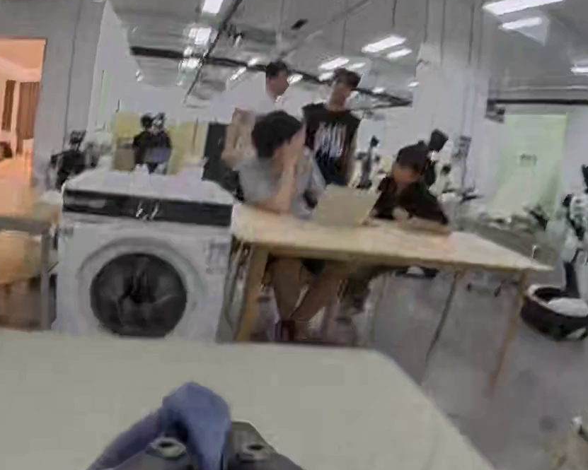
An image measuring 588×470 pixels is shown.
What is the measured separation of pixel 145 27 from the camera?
7.728 meters

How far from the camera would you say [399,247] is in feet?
5.524

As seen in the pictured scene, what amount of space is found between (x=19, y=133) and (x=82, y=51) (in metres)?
1.790

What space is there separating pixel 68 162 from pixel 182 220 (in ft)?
5.217

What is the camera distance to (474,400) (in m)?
2.013

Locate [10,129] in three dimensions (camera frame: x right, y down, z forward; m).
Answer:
(-4.550, -1.821, 5.323)

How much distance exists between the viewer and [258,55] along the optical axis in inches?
331.78

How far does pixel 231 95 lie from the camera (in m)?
8.226

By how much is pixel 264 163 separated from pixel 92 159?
133.4 cm

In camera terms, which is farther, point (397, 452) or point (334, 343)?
point (334, 343)

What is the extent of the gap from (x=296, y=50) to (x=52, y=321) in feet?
28.783

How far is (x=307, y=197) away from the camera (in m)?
2.145

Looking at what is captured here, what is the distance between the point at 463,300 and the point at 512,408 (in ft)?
6.228

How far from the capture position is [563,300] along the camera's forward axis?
3163 millimetres

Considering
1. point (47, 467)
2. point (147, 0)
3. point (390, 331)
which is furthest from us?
point (147, 0)

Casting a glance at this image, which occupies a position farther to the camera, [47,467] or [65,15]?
[65,15]

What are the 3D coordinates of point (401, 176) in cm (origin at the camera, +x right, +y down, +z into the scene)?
(64.9, -34.7, 236.3)

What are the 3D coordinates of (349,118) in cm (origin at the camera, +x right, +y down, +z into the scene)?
(42.1, -84.4, 287.1)

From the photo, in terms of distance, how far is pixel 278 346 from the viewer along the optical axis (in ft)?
3.228

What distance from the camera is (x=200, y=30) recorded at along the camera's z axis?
324.15 inches

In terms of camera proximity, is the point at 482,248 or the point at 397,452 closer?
the point at 397,452

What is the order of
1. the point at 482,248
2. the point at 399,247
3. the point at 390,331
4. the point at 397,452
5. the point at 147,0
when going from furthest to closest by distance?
the point at 147,0, the point at 390,331, the point at 482,248, the point at 399,247, the point at 397,452

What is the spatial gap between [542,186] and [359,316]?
3.010m
